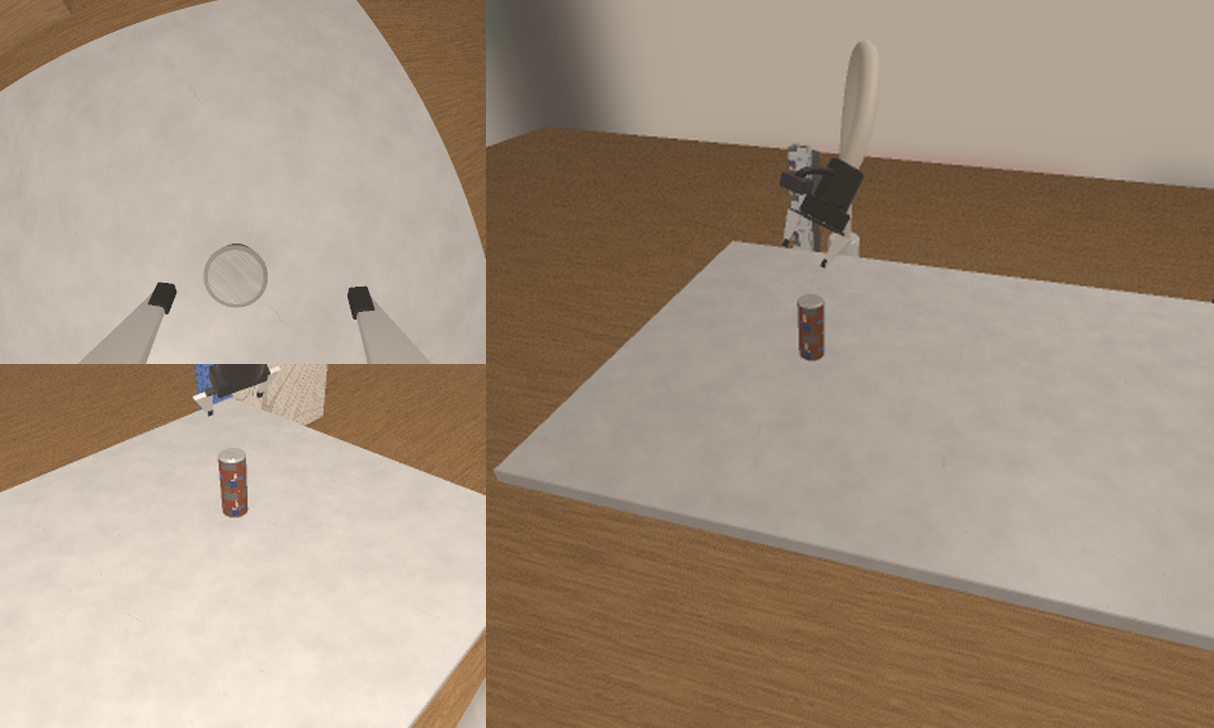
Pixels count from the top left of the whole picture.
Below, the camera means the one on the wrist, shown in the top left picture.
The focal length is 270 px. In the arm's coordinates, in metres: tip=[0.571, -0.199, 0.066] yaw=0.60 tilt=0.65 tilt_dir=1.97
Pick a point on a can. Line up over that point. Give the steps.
Can: pixel (235, 275)
Spot straight below the gripper: (251, 272)
Gap right in the picture ≈ -0.013 m
Gap up in the picture ≈ -0.003 m
Picture right, in the arm's axes = (cos(yaw), sin(yaw)) = (cos(0.60), sin(0.60)) = (0.825, 0.565)
Picture up, in the arm's axes = (-sin(yaw), cos(yaw)) = (-0.565, 0.825)
Move = gap right × picture right + gap up × picture up = -0.013 × (0.825, 0.565) + (-0.003) × (-0.565, 0.825) = (-0.009, -0.010) m
Target = tip + move = (0.571, -0.199) + (-0.009, -0.010) = (0.562, -0.209) m
Distance to move = √((-0.009)² + (-0.010)²) = 0.013 m
Lined up before moving (within 0.02 m)? 0.013 < 0.02, so yes
